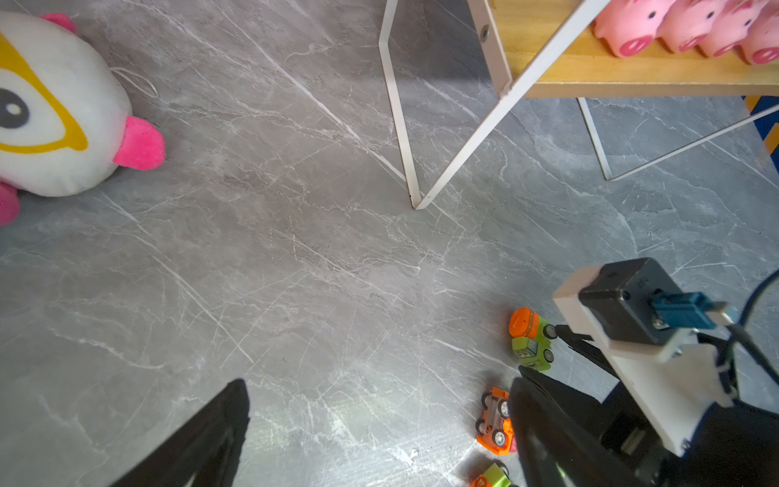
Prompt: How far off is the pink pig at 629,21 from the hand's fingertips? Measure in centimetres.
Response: The pink pig at 629,21 lies roughly 21.8 centimetres from the fingertips.

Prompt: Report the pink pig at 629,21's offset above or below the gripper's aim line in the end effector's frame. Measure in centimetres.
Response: In gripper coordinates, the vertical correction needed to align with the pink pig at 629,21 is 12.0 centimetres up.

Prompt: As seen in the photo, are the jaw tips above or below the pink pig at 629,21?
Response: The jaw tips appear below the pink pig at 629,21 in the photo.

